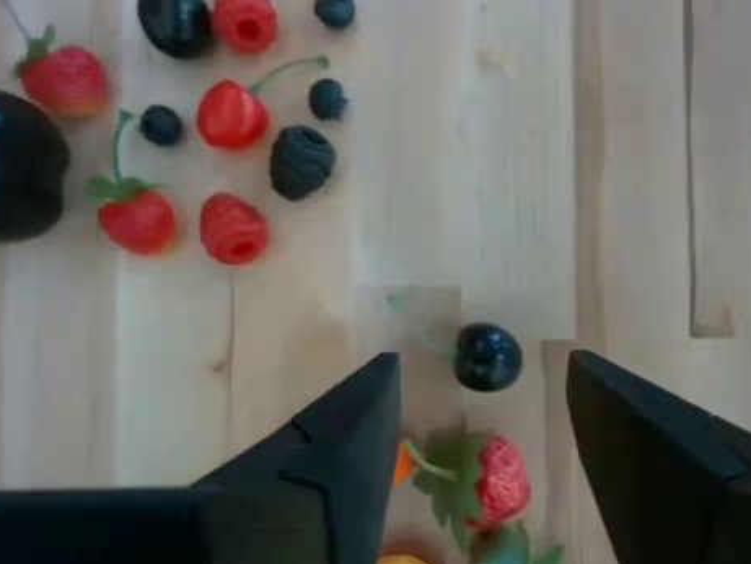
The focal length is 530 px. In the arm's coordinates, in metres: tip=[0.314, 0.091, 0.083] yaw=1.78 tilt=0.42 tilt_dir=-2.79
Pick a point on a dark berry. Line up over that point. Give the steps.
Dark berry: at (489, 357)
Going straight down, the gripper lands at: (490, 358)
Error right in the image: about 0.000 m
Error up in the image: about 0.001 m
Image right, in the arm's axes = (cos(yaw), sin(yaw)) = (cos(1.78), sin(1.78)) = (-0.208, 0.978)
Image up, in the arm's axes = (-sin(yaw), cos(yaw)) = (-0.978, -0.208)
Move = error right * image right + error up * image up = 0.000 * (-0.208, 0.978) + 0.001 * (-0.978, -0.208) = (-0.001, 0.000) m
Goal = tip + move = (0.314, 0.091) + (-0.001, 0.000) = (0.313, 0.091) m
Length of the move = sqrt((-0.001)^2 + 0.000^2) = 0.001 m
Already lined up (within 0.02 m)? 0.001 < 0.02, so yes
